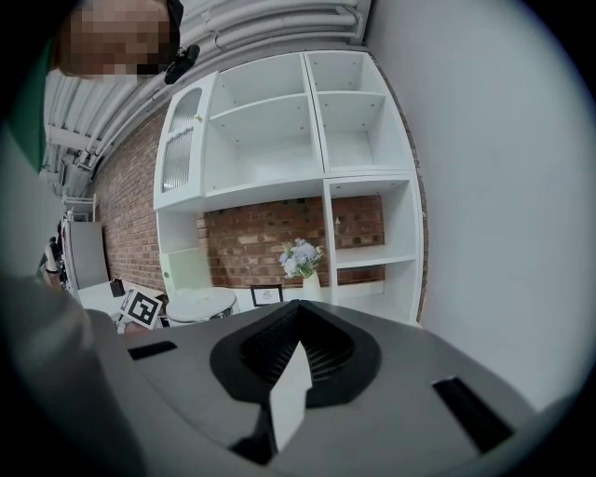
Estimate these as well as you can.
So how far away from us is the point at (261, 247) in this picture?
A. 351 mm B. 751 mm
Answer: B. 751 mm
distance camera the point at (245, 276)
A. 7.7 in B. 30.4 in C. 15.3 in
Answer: B. 30.4 in
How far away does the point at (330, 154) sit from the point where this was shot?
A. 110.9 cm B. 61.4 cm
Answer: B. 61.4 cm
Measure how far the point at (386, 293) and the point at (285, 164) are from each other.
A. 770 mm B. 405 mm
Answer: A. 770 mm
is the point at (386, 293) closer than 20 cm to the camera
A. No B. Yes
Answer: A. No
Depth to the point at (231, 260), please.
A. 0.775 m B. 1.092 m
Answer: A. 0.775 m
